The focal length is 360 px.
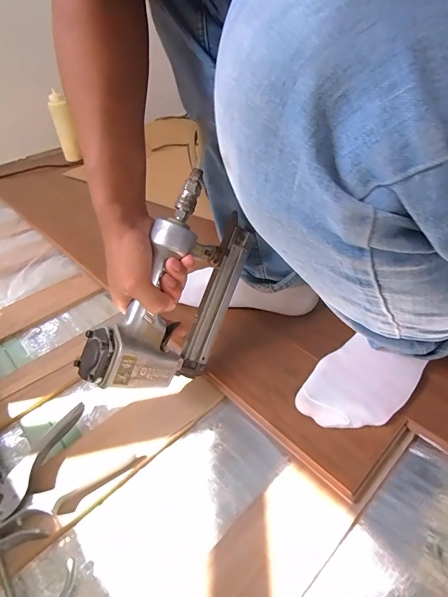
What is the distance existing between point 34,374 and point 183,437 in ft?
0.827

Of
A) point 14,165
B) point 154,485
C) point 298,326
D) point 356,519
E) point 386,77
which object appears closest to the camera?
point 386,77

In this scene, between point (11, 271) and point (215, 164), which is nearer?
point (215, 164)

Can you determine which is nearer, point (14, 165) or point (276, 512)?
point (276, 512)

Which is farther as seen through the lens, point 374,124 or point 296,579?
point 296,579

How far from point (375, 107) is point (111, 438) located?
0.450m

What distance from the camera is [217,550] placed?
35.6cm

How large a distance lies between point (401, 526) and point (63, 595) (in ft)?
1.089

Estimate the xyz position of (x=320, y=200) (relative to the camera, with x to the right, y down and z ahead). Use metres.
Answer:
(0.041, -0.042, 0.154)

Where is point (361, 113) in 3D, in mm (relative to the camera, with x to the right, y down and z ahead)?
(50, -68, 132)

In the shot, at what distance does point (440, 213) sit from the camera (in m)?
0.142

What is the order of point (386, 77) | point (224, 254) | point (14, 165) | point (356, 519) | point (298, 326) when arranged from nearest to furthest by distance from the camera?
point (386, 77)
point (356, 519)
point (224, 254)
point (298, 326)
point (14, 165)

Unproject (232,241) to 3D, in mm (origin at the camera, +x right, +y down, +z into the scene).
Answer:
(12, -75, 471)

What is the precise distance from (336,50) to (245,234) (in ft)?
1.151

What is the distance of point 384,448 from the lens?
0.408 metres

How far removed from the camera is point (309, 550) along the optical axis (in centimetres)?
35.5

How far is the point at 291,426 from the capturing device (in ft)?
1.420

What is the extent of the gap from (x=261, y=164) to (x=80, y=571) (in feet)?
1.322

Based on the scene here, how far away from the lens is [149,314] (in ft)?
1.337

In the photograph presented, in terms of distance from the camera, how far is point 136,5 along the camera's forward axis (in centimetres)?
34.6

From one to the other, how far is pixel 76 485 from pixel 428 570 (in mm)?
365

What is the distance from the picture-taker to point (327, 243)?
173 mm

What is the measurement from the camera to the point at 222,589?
0.332 m
